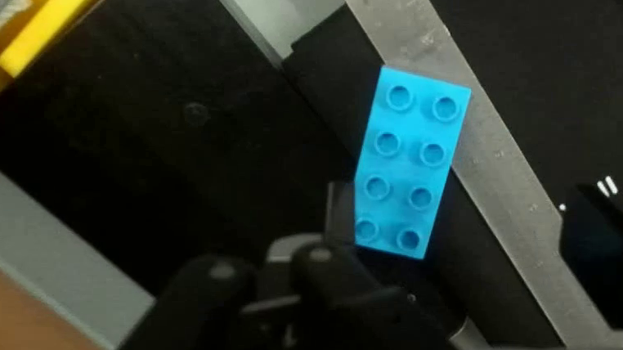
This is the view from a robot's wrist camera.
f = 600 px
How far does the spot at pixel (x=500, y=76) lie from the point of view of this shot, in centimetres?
Estimated at 24.4 centimetres.
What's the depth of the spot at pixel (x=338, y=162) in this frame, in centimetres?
25.4 centimetres.
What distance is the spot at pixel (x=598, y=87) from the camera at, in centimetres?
Estimated at 24.4 centimetres.
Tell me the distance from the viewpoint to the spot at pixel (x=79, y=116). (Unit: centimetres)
I'd estimate 25.5 centimetres.
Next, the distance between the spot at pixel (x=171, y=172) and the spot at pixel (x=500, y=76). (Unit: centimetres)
Approximately 14.4 centimetres.
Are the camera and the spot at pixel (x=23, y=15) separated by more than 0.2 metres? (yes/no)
yes
